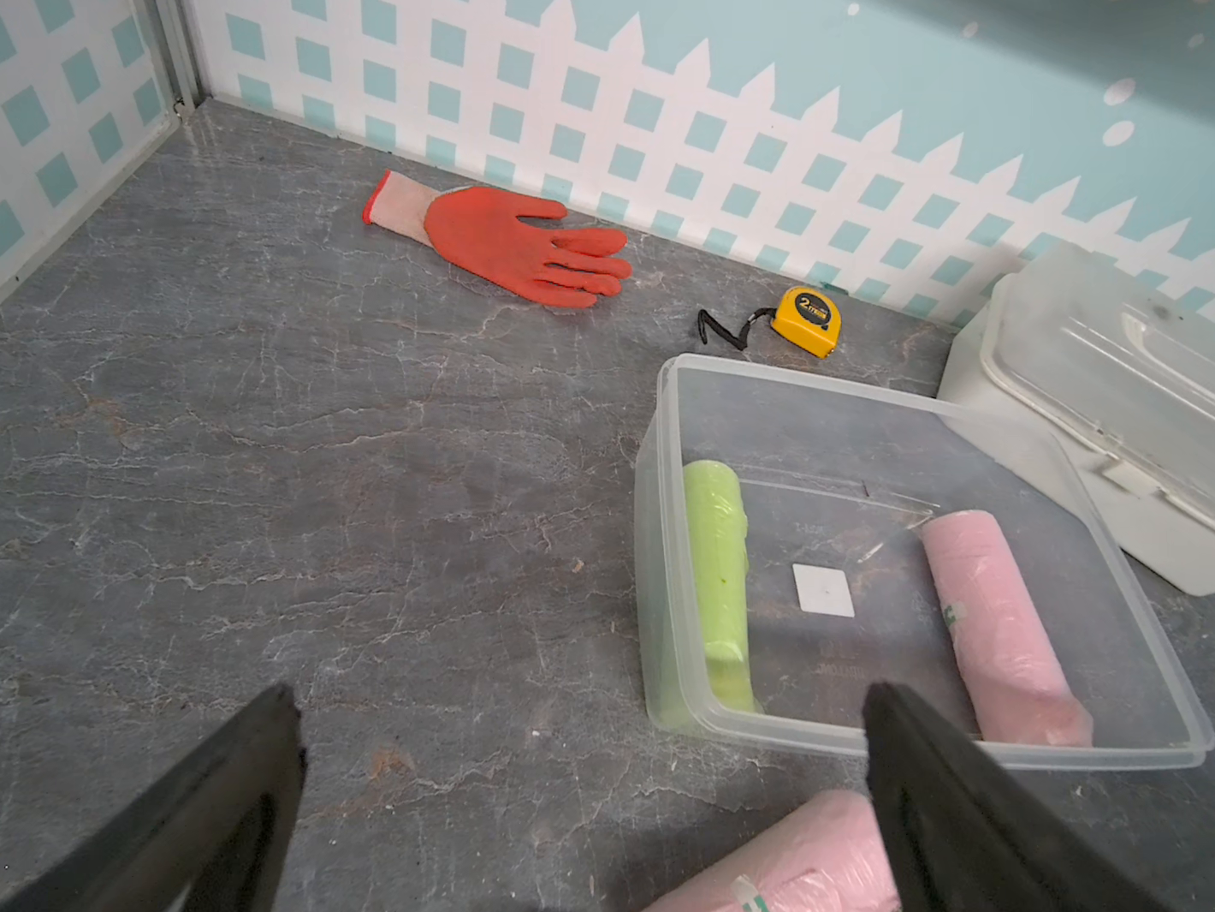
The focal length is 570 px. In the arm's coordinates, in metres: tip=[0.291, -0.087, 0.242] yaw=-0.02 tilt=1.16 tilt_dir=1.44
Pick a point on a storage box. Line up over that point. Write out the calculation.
Storage box: pixel (850, 459)
Spot straight below the gripper: (456, 833)
Offset right in the picture: about 0.267 m
Offset up in the picture: about 0.220 m
Picture right, in the arm's axes = (cos(yaw), sin(yaw)) = (cos(-0.02), sin(-0.02)) = (1.000, -0.020)
Picture up, in the arm's axes = (-sin(yaw), cos(yaw)) = (0.020, 1.000)
Move = offset right * picture right + offset up * picture up = 0.267 * (1.000, -0.020) + 0.220 * (0.020, 1.000) = (0.271, 0.215) m
New position = tip + move = (0.291, -0.087) + (0.271, 0.215) = (0.562, 0.128) m
Distance to move = sqrt(0.271^2 + 0.215^2) = 0.346 m
Already lined up (within 0.02 m)? 0.346 >= 0.02, so no
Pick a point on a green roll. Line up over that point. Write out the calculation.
Green roll: pixel (714, 497)
Spot straight below the gripper: (456, 833)
Offset right in the picture: about 0.132 m
Offset up in the picture: about 0.157 m
Picture right, in the arm's axes = (cos(yaw), sin(yaw)) = (cos(-0.02), sin(-0.02)) = (1.000, -0.020)
Picture up, in the arm's axes = (-sin(yaw), cos(yaw)) = (0.020, 1.000)
Move = offset right * picture right + offset up * picture up = 0.132 * (1.000, -0.020) + 0.157 * (0.020, 1.000) = (0.135, 0.154) m
New position = tip + move = (0.291, -0.087) + (0.135, 0.154) = (0.426, 0.067) m
Distance to move = sqrt(0.135^2 + 0.154^2) = 0.205 m
Already lined up (within 0.02 m)? 0.205 >= 0.02, so no
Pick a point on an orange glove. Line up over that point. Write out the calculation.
Orange glove: pixel (554, 266)
Spot straight below the gripper: (456, 833)
Offset right in the picture: about 0.034 m
Offset up in the picture: about 0.373 m
Picture right, in the arm's axes = (cos(yaw), sin(yaw)) = (cos(-0.02), sin(-0.02)) = (1.000, -0.020)
Picture up, in the arm's axes = (-sin(yaw), cos(yaw)) = (0.020, 1.000)
Move = offset right * picture right + offset up * picture up = 0.034 * (1.000, -0.020) + 0.373 * (0.020, 1.000) = (0.041, 0.372) m
New position = tip + move = (0.291, -0.087) + (0.041, 0.372) = (0.332, 0.285) m
Distance to move = sqrt(0.041^2 + 0.372^2) = 0.374 m
Already lined up (within 0.02 m)? 0.374 >= 0.02, so no
